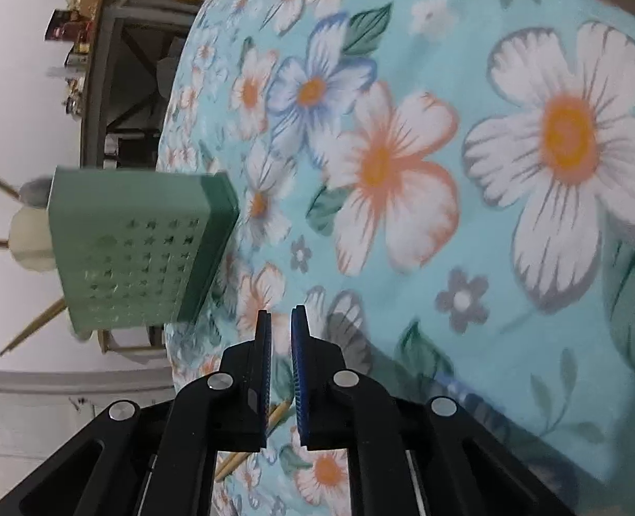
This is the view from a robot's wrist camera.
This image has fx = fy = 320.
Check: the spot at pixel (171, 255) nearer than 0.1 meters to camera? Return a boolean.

False

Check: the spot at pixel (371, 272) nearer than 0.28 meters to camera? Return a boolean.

True

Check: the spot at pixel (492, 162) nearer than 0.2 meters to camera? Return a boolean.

True

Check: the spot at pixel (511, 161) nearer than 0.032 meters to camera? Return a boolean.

False

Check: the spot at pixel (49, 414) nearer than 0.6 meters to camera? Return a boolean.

False

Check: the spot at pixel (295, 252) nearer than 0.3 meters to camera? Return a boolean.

True

